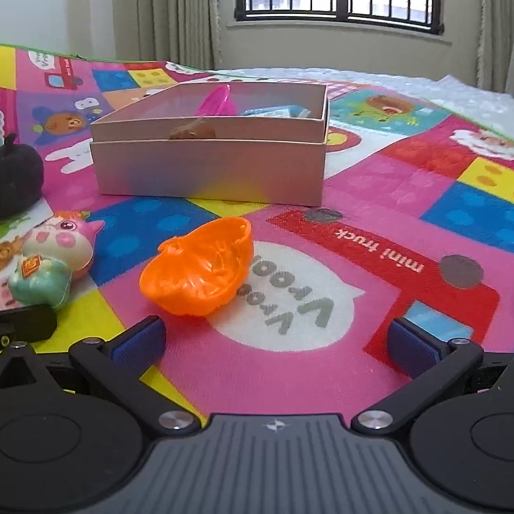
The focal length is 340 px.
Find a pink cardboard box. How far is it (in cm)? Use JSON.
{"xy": [207, 173], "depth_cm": 24.3}
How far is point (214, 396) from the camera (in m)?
0.119
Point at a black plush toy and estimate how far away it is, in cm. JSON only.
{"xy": [5, 181], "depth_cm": 22.4}
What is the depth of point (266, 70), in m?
1.072
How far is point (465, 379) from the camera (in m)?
0.072
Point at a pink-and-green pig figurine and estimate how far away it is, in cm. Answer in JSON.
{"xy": [48, 261], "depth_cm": 14.7}
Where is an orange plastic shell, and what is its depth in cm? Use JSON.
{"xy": [198, 274], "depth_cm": 14.6}
